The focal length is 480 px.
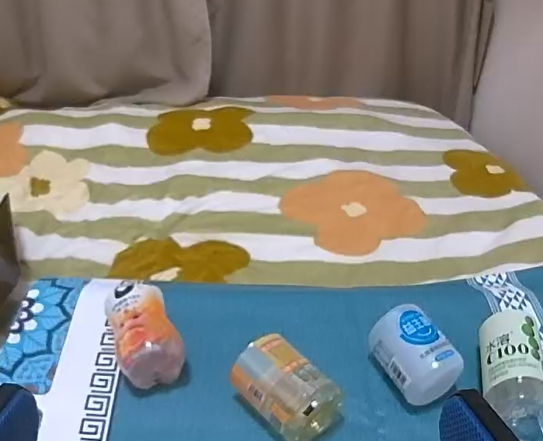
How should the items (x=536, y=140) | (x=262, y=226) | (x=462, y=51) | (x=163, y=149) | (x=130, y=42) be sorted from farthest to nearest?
(x=462, y=51) → (x=130, y=42) → (x=536, y=140) → (x=163, y=149) → (x=262, y=226)

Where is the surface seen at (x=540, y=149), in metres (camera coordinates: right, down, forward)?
(0.756, -0.209, 1.189)

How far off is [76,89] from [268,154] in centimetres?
72.6

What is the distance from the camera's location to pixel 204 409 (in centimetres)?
38.5

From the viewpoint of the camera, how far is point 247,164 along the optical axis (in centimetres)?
107.4

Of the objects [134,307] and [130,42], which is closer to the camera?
[134,307]

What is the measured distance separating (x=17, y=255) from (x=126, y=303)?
0.54 metres

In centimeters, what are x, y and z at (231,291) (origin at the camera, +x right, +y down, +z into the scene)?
(-4.3, 7.6, 50.7)

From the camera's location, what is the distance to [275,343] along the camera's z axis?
0.38 meters

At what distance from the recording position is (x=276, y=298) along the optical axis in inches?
19.69

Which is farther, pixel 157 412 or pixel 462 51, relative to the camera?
pixel 462 51

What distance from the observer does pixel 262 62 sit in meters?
1.48

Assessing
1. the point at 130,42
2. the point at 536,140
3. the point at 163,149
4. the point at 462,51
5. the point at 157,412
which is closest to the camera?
the point at 157,412

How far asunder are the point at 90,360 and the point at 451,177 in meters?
0.93

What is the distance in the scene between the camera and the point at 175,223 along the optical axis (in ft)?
3.00

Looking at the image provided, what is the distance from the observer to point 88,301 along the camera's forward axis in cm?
47.8

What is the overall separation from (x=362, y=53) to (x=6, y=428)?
1571 millimetres

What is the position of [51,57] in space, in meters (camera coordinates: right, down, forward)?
(-0.675, -0.520, 1.326)

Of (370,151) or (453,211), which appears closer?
(453,211)

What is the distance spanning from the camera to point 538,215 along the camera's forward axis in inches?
35.89

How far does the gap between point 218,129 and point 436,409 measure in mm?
925

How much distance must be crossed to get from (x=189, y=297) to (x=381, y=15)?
126.6 centimetres

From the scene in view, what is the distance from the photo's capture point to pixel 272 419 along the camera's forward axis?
34.7 centimetres
